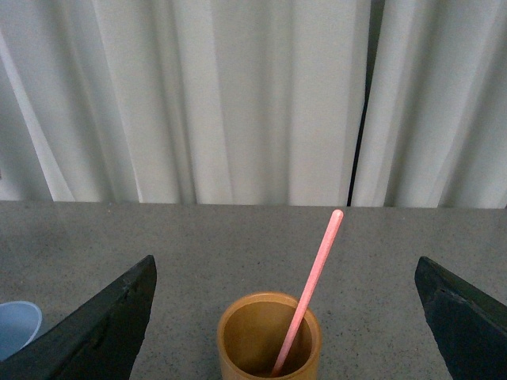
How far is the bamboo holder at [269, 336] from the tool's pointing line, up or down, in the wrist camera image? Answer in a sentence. The gripper's vertical error to the bamboo holder, expressed in its own frame, is 19.8 cm down.
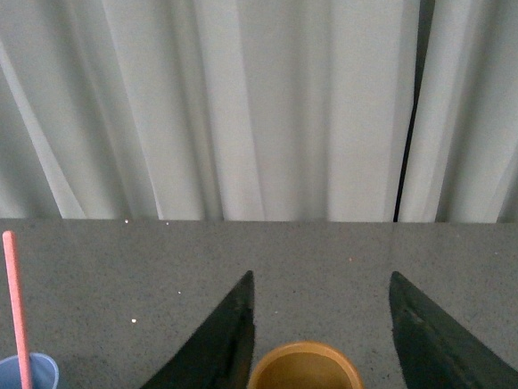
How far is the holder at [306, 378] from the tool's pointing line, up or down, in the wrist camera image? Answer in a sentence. The gripper's vertical error to the holder at [306, 378], expressed in its own frame, is 20.4 cm down.
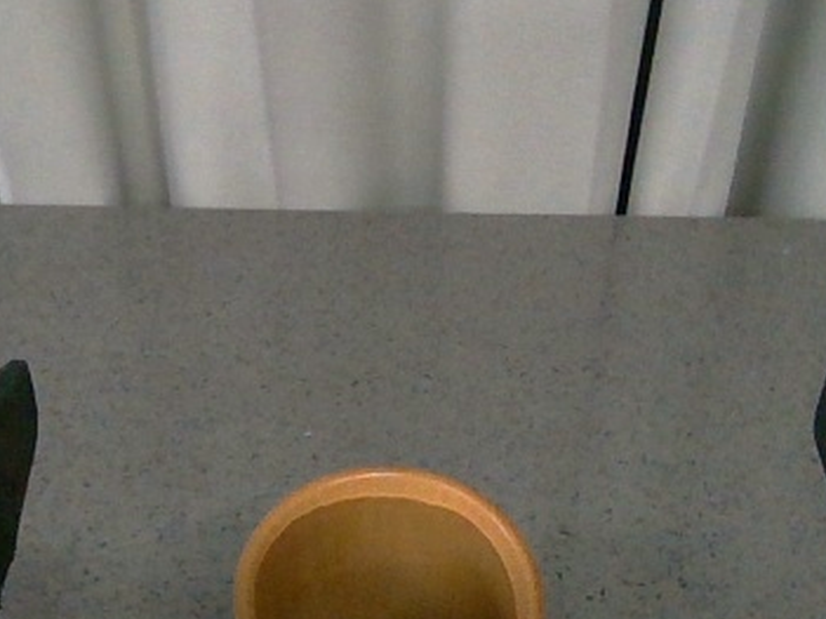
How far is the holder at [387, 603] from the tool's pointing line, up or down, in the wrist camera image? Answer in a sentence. The gripper's vertical error to the holder at [387, 603], expressed in its own frame, is 20.0 cm down.
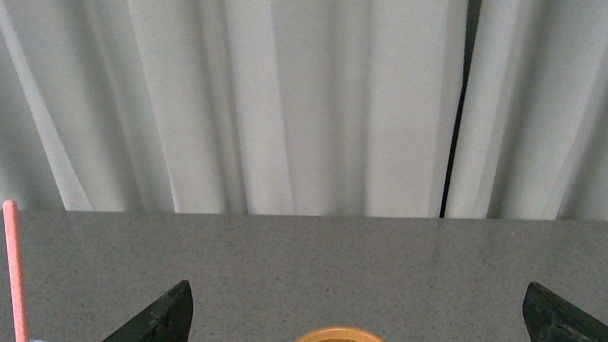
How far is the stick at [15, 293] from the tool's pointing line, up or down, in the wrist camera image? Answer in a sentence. The gripper's vertical error to the stick at [15, 293], expressed in its own frame, is 13.4 cm down.
